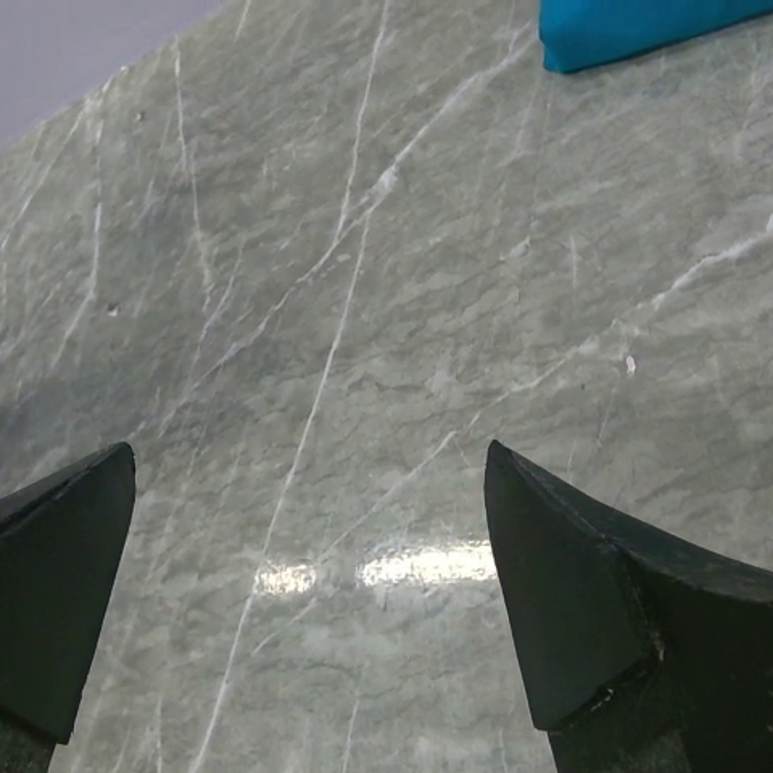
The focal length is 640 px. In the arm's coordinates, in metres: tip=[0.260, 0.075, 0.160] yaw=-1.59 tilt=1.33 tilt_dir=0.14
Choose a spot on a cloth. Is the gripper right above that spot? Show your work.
Cloth: pixel (585, 33)
Spot straight below the gripper: (514, 550)
Gap right in the picture ≈ 0.071 m
Gap up in the picture ≈ 0.241 m
Picture right, in the arm's axes = (cos(yaw), sin(yaw)) = (cos(-1.59), sin(-1.59)) = (-0.019, -1.000)
Picture up, in the arm's axes = (-sin(yaw), cos(yaw)) = (1.000, -0.019)
Move = gap right × picture right + gap up × picture up = 0.071 × (-0.019, -1.000) + 0.241 × (1.000, -0.019) = (0.240, -0.076) m
Goal = tip + move = (0.260, 0.075) + (0.240, -0.076) = (0.500, -0.001) m
Distance to move = √(0.240² + (-0.076)²) = 0.252 m
Lined up (within 0.02 m)? 0.252 ≥ 0.02, so no
